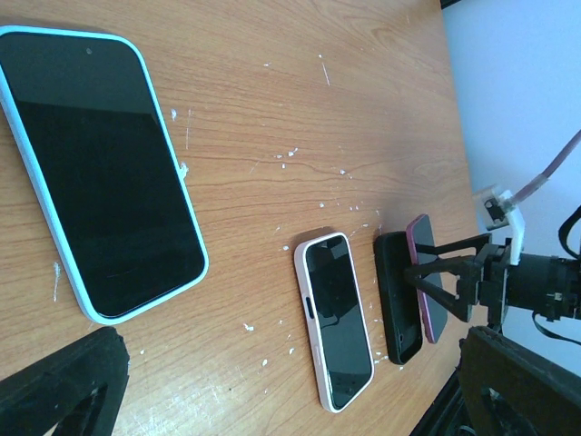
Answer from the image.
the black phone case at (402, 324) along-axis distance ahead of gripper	252 mm
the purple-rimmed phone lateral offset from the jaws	right 152 mm
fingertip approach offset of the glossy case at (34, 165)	85 mm
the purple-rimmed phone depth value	425 mm
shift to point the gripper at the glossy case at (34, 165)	left 119 mm and up 26 mm
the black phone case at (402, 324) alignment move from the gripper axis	right 129 mm and down 212 mm
